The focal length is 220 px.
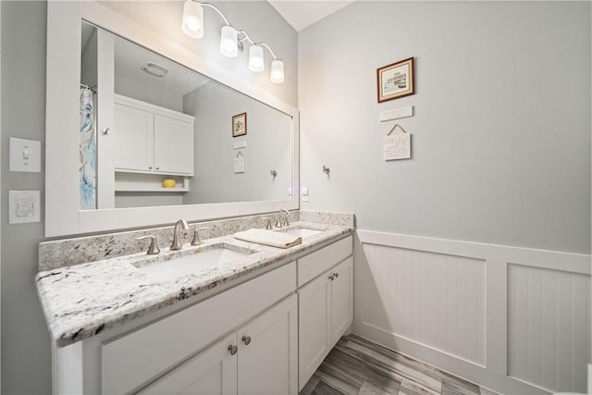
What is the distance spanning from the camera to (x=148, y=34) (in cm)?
105

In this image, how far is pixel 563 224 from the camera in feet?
3.56

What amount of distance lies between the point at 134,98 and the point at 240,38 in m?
0.84

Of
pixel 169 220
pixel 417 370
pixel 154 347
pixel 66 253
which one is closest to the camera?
pixel 154 347

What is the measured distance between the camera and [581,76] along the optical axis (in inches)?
40.7

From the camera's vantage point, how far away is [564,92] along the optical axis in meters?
1.07

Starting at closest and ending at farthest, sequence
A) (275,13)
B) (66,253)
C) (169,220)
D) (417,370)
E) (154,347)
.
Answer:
(154,347)
(66,253)
(169,220)
(417,370)
(275,13)

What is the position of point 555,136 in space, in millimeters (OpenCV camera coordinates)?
(1267, -298, 1094)

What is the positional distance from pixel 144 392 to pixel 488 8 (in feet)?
7.30

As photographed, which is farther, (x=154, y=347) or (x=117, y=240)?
(x=117, y=240)

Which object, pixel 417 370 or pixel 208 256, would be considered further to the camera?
pixel 417 370

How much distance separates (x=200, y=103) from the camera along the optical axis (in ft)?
4.33

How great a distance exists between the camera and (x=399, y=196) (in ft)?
5.05

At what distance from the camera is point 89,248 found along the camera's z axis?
0.88m

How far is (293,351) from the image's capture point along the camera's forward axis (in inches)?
43.4

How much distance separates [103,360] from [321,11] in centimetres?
238

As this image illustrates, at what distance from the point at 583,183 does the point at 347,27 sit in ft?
5.68

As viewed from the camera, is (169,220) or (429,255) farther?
(429,255)

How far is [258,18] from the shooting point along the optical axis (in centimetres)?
164

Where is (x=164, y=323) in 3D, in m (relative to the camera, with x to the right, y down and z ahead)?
(-0.36, 0.35, 0.62)

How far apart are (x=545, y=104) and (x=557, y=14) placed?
1.38 feet

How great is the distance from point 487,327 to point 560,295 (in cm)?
37

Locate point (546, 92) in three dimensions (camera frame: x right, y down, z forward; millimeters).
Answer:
(1239, -522, 1109)
